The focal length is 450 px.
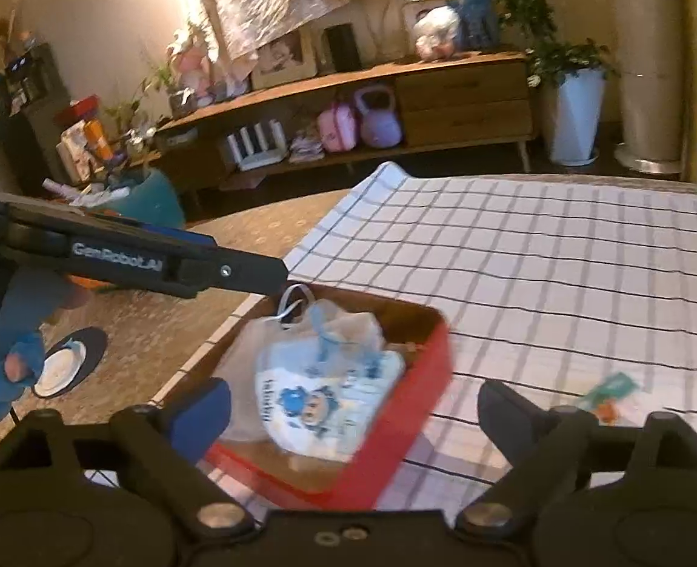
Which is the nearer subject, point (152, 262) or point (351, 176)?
point (152, 262)

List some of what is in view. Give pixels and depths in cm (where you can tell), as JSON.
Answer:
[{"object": "blue-printed labubu pouch", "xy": [324, 401], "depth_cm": 31.6}, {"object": "red tin tray", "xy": [415, 370], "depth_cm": 31.8}, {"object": "green-edged tissue pack", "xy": [609, 395], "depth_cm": 29.1}, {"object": "checked tablecloth", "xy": [609, 261], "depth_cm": 44.5}, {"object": "white mesh bag", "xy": [348, 322]}]

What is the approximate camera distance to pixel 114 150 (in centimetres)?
230.7

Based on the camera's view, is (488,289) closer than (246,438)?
No

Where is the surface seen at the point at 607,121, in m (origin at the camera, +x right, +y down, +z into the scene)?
(1.133, -0.710, 1.654)

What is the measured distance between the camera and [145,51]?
6.637 feet

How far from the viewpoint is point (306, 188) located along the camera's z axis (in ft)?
6.777

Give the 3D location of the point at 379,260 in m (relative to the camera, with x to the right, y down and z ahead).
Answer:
(0.038, -0.029, 0.560)

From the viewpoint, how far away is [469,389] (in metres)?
0.365

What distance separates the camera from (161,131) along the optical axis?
1.996m

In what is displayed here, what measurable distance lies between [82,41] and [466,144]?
224.9cm

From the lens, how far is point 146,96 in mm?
2153

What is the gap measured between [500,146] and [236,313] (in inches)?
62.37

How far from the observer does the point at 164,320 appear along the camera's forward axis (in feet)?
1.895

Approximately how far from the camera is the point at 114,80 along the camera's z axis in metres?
2.173

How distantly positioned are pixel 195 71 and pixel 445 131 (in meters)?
1.264

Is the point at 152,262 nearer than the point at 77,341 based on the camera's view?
Yes

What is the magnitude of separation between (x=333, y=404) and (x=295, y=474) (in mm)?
57
